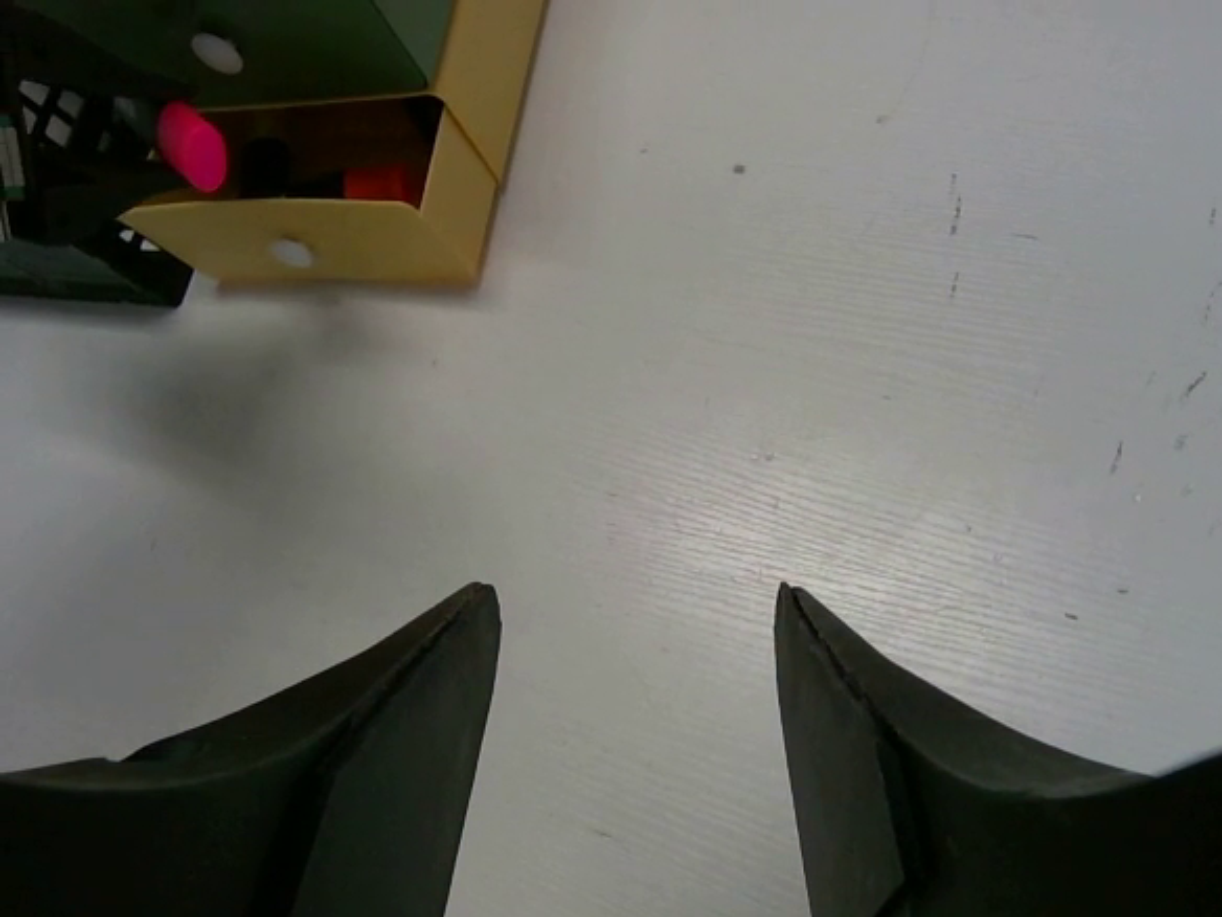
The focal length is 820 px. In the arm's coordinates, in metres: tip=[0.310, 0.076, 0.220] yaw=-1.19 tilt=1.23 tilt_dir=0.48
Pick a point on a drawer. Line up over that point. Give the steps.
Drawer: pixel (243, 51)
Going straight down, the gripper lands at: (783, 712)
Offset right in the image ≈ -0.221 m
Offset up in the image ≈ 0.289 m
Image right, in the arm's axes = (cos(yaw), sin(yaw)) = (cos(-1.19), sin(-1.19)) = (0.372, -0.928)
Image up, in the arm's axes = (-sin(yaw), cos(yaw)) = (0.928, 0.372)
Move = offset right × image right + offset up × image up = -0.221 × (0.372, -0.928) + 0.289 × (0.928, 0.372) = (0.186, 0.313) m
New position = tip + move = (0.310, 0.076) + (0.186, 0.313) = (0.496, 0.389) m
Distance to move = √(0.186² + 0.313²) = 0.364 m
Lined up before the move (within 0.02 m)? 0.364 ≥ 0.02, so no
